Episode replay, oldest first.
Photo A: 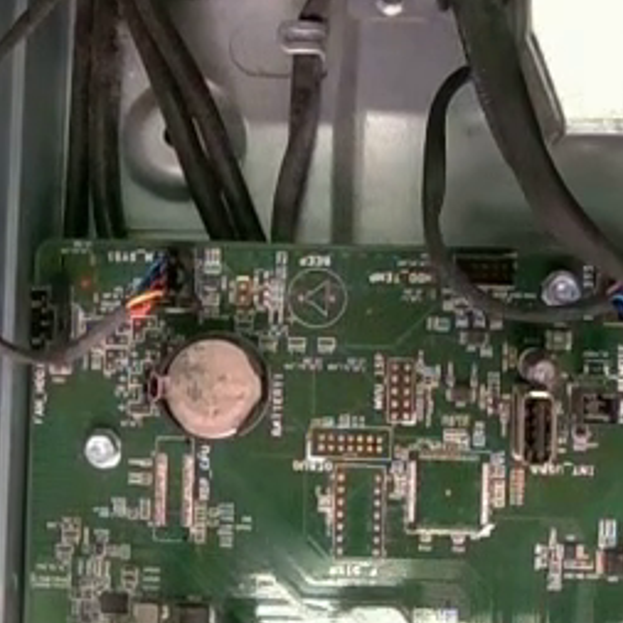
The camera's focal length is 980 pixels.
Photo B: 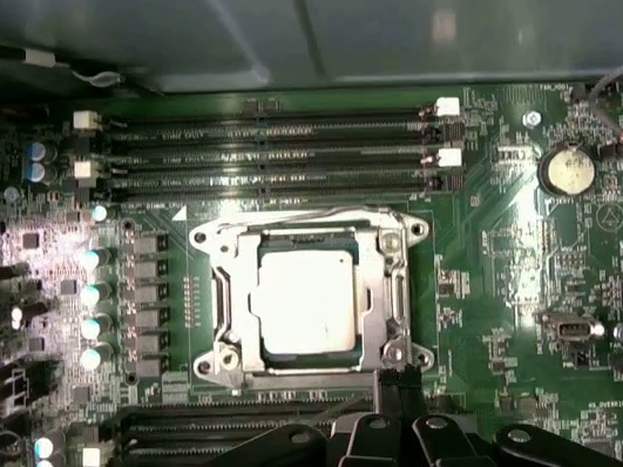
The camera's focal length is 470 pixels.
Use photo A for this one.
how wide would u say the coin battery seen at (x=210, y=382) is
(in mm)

Approx. 21 mm.

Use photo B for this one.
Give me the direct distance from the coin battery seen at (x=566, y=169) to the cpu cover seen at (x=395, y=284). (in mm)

Approx. 87 mm.

